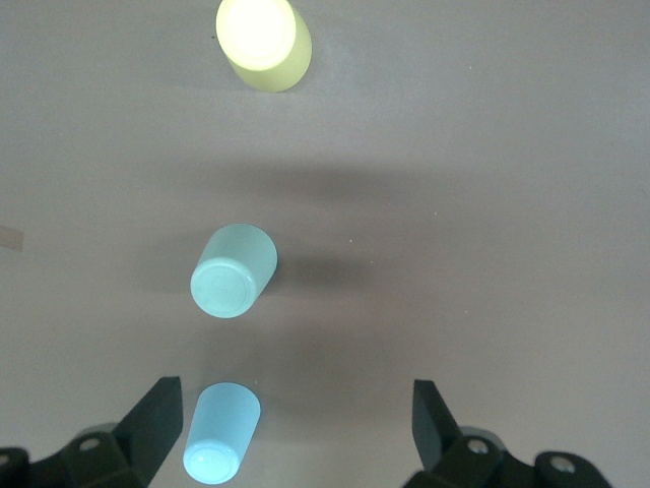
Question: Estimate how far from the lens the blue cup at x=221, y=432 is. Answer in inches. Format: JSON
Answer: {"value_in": 15.7}

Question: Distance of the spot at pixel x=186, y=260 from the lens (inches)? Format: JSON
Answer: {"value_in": 16.2}

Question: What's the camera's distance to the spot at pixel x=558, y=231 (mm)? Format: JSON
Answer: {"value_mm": 411}

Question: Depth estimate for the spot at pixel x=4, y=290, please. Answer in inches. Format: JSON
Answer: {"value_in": 16.4}

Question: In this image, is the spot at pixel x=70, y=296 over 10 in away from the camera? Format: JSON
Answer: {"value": true}

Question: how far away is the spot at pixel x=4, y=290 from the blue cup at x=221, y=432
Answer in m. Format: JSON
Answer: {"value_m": 0.279}

